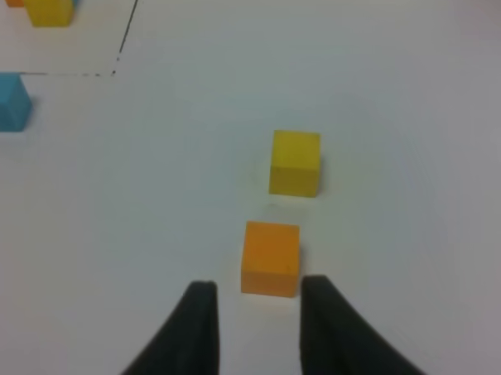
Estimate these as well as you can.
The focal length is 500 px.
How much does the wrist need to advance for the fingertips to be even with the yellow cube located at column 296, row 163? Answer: It's 28.5 centimeters.
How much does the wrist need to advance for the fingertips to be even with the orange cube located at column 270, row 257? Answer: It's 21.3 centimeters.
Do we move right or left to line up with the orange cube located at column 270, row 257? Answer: Going by the photo, right.
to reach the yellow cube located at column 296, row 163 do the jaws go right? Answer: yes
